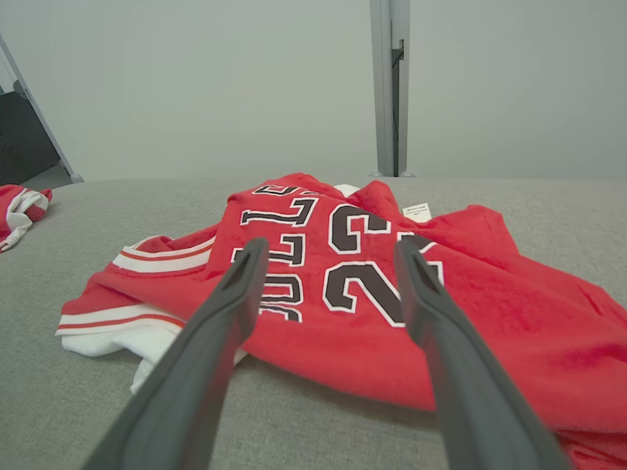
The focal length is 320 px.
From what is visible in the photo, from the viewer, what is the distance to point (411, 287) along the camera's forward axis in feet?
0.272

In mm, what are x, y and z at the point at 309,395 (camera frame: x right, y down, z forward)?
(-2, 90, 179)

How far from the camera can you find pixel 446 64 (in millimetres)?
551

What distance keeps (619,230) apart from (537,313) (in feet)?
0.564

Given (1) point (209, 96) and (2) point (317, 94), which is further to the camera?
(1) point (209, 96)

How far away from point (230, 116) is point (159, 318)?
63.9 centimetres

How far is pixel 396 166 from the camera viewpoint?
705 millimetres

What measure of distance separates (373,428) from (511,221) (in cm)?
22.3

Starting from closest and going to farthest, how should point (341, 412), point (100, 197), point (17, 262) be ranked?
point (341, 412) → point (17, 262) → point (100, 197)

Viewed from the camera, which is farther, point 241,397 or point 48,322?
point 48,322

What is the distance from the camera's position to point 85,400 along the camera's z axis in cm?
20.2

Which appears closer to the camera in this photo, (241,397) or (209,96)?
(241,397)

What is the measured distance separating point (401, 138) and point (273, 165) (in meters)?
0.315

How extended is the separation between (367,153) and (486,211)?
18.00 inches

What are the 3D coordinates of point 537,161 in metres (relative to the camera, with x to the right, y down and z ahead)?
(0.435, -0.144, 0.586)

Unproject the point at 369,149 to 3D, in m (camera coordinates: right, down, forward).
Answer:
(0.122, -0.188, 0.688)

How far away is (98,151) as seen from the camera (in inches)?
37.49

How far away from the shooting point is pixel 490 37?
0.505 m

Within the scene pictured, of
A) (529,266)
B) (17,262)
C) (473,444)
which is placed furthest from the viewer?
(17,262)

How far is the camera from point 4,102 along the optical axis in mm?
1713

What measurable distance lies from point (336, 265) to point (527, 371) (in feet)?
0.413

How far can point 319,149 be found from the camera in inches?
28.58

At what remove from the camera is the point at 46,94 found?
2.935 ft
